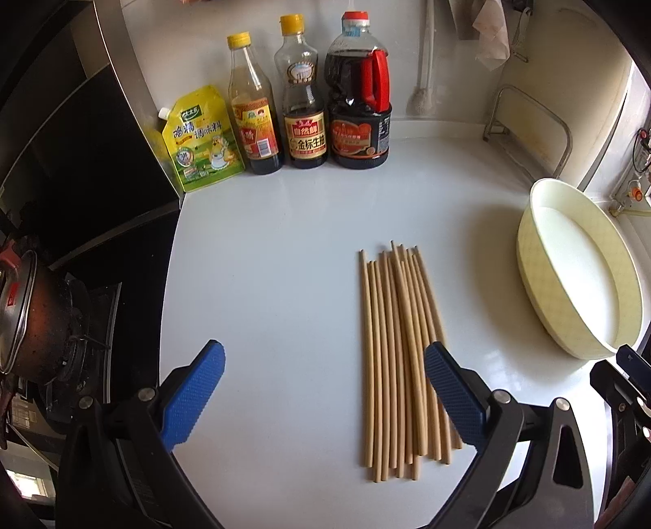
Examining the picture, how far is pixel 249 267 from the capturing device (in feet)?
0.983

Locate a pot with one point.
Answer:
[29,317]

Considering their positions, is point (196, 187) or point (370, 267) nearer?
point (370, 267)

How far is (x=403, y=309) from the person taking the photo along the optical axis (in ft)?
0.808

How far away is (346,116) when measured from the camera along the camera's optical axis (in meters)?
0.305

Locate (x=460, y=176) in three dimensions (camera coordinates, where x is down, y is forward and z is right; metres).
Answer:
(-0.169, 0.368, 0.239)

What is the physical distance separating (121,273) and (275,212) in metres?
0.287

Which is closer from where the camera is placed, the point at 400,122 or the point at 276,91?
the point at 276,91

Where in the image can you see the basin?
[541,301]

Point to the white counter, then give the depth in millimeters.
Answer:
(265, 264), 300 millimeters

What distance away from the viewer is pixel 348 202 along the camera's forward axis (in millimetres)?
344

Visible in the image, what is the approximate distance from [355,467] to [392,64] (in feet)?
1.854

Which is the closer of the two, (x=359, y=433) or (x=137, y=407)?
(x=137, y=407)

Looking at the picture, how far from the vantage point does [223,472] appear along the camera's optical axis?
0.176 meters

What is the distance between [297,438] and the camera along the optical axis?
0.645 feet

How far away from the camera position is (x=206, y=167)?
1.230ft

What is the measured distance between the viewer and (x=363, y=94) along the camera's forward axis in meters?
0.279

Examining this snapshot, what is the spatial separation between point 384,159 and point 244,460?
464 millimetres

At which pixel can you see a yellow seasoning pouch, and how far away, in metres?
[201, 143], 0.349 metres

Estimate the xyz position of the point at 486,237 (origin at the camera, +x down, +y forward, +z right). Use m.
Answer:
(-0.050, 0.297, 0.228)

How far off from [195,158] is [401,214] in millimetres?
352
